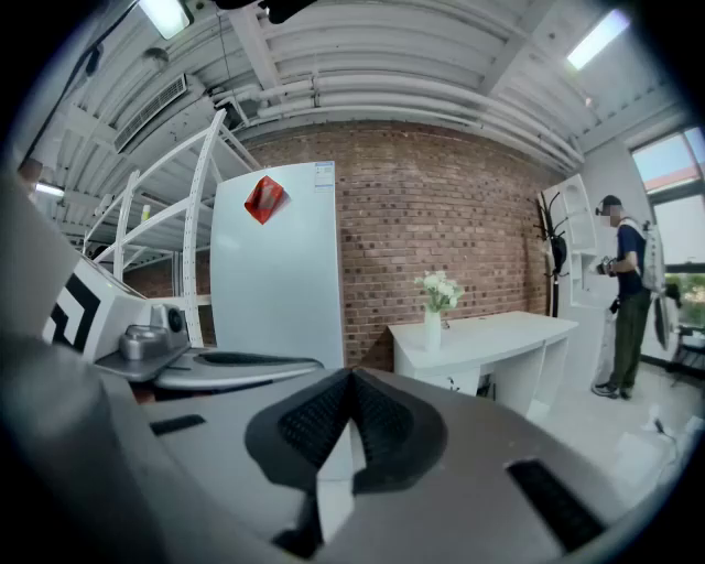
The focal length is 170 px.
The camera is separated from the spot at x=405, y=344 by 78.0 centimetres.
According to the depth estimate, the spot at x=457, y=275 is 115.4 centimetres from the camera.
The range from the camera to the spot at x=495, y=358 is 54.4 centimetres.
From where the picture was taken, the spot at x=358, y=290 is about 115.2 centimetres away.
